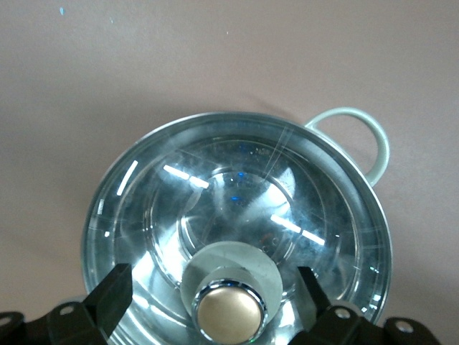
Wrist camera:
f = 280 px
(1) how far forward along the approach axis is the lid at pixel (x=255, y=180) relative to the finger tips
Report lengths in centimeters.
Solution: 11.6 centimeters
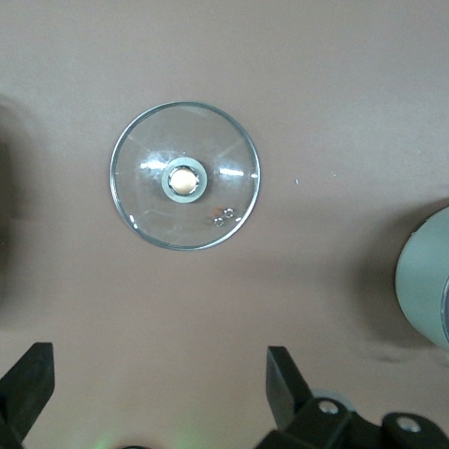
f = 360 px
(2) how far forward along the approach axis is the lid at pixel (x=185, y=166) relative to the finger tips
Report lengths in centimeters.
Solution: 38.7 centimeters
